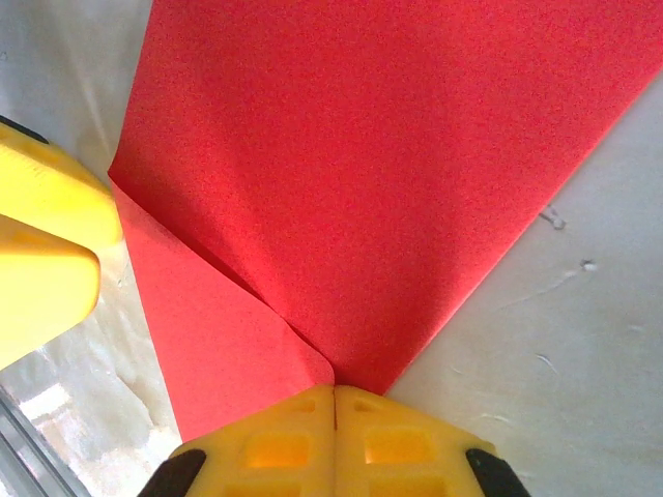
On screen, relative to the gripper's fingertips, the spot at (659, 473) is lower.
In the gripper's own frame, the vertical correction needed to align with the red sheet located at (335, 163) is 53mm up.
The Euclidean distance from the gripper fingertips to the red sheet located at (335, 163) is 55mm.
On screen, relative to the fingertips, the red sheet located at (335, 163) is higher.
